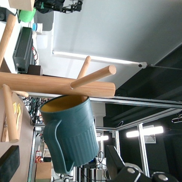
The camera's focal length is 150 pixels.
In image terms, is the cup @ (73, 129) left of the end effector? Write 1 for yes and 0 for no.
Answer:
0
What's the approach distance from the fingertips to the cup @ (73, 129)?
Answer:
That'd be 1.8 in.
